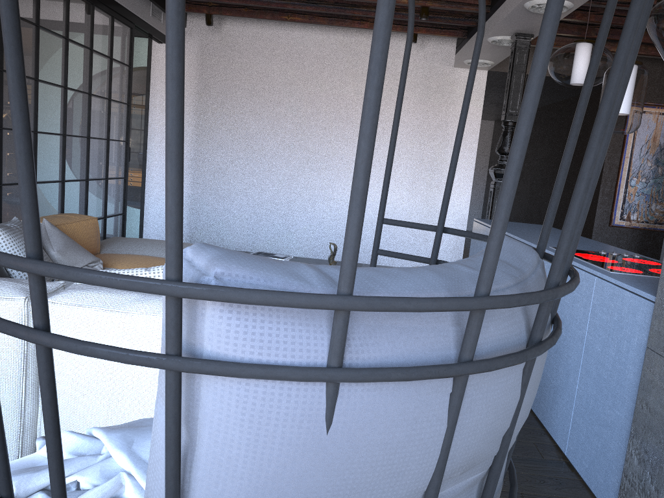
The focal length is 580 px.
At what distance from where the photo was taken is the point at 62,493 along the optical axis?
1.62 feet

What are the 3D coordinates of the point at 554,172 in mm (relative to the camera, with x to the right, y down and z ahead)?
(3269, -1176, 8463)

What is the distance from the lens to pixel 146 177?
23.0 feet

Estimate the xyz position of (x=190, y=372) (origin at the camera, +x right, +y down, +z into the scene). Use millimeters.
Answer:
(-102, 86, 413)

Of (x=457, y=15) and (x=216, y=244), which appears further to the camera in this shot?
(x=216, y=244)

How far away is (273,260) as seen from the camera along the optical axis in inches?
18.8

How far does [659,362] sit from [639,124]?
4.55 ft

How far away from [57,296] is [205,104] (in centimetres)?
534

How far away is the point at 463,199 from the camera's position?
6.92 m

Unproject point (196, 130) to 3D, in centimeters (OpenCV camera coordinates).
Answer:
(-163, -147, 692)

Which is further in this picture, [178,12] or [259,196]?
[259,196]

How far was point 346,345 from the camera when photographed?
44cm

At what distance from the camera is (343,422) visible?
44 centimetres

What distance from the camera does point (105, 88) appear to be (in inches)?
210

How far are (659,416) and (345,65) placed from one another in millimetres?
5687

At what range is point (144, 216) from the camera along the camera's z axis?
7.09m

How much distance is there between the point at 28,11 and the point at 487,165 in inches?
403

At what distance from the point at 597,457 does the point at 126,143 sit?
5233 mm

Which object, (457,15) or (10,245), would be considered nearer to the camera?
(10,245)

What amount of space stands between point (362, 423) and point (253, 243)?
6723 millimetres

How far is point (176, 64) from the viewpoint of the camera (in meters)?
0.36

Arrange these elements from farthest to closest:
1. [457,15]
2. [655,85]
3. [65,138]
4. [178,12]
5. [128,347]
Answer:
[655,85] → [457,15] → [65,138] → [128,347] → [178,12]

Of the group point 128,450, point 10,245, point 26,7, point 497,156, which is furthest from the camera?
point 497,156
